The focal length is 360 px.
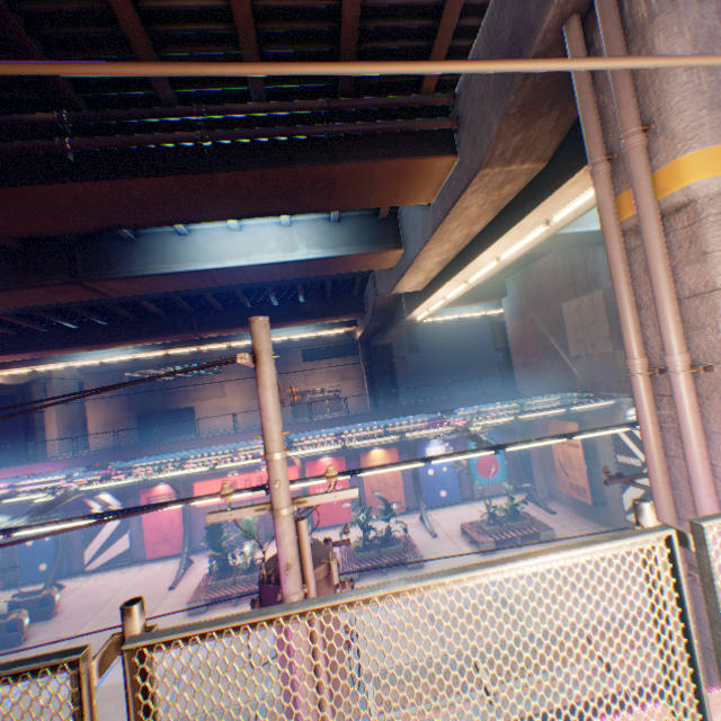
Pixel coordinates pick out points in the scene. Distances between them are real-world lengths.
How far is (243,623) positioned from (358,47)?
28.9 feet

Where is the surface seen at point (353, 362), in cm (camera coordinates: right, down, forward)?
(-93, 21, 4569)

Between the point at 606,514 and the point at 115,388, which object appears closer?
the point at 115,388

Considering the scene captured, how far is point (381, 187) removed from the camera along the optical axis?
29.2ft

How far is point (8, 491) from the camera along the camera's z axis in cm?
1809

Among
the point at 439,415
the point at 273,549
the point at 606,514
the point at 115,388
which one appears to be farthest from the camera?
the point at 273,549

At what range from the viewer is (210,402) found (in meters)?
43.4

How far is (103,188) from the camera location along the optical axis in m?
7.42

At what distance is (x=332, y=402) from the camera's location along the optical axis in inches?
1855

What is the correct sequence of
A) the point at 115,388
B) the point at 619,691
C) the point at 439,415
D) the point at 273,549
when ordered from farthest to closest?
the point at 273,549 > the point at 439,415 > the point at 619,691 > the point at 115,388

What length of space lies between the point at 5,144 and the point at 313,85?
592cm

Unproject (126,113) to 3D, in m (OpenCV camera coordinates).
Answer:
(-4.52, -4.78, 6.97)

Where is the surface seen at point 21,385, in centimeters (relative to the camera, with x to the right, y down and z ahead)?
(-2918, 219, 3108)

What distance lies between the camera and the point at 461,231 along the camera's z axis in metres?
10.2

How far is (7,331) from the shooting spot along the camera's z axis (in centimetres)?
2141

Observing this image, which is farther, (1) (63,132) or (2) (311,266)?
(2) (311,266)

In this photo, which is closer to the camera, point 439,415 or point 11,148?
point 11,148

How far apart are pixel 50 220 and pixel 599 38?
1091 centimetres

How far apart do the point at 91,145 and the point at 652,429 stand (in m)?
10.4

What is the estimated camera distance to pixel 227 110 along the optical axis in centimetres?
721

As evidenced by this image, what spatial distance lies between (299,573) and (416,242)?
10396mm

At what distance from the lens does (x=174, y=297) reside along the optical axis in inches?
794

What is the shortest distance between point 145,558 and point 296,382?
81.5 ft
